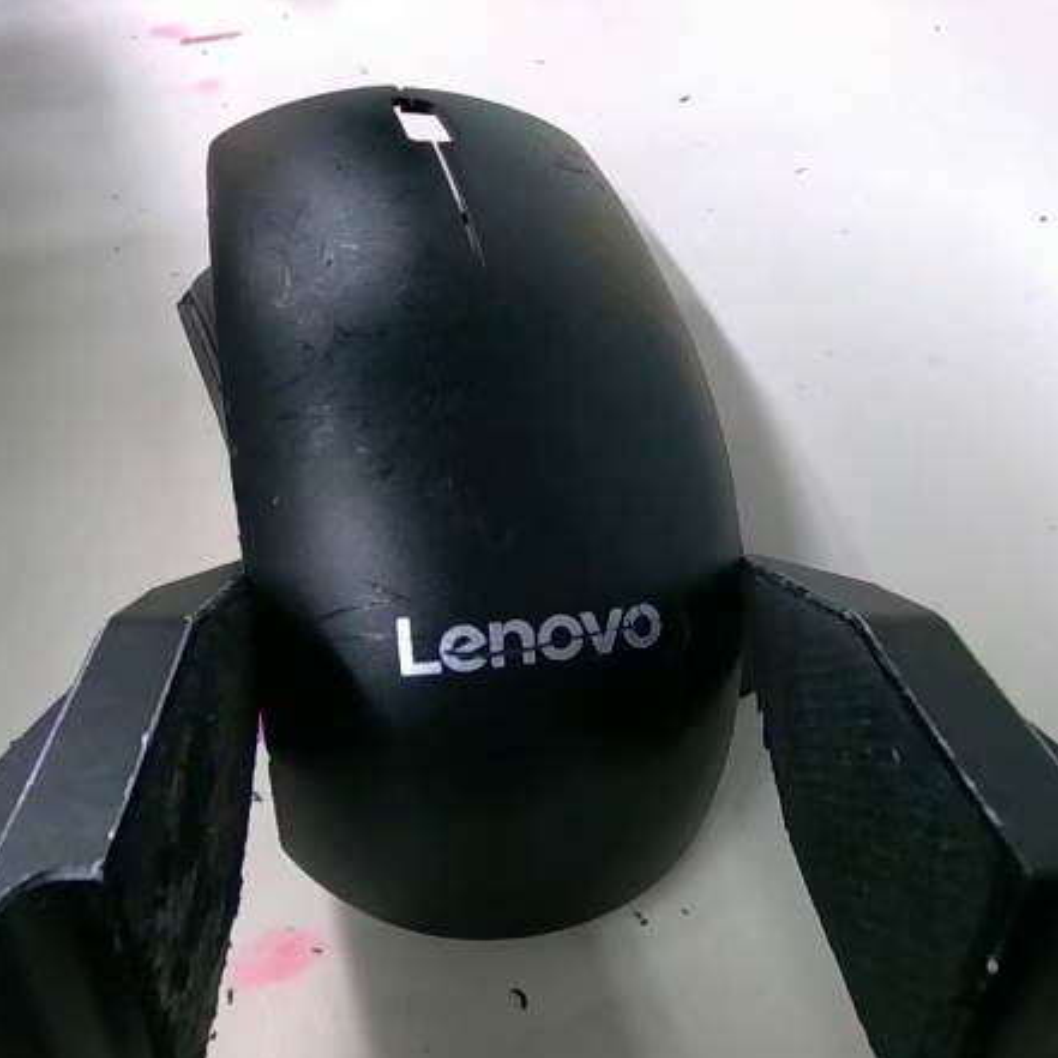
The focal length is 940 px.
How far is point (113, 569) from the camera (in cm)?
14.5
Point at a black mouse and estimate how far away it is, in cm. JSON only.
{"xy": [488, 497], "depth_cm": 9.8}
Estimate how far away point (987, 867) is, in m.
0.060
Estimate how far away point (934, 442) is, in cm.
15.4
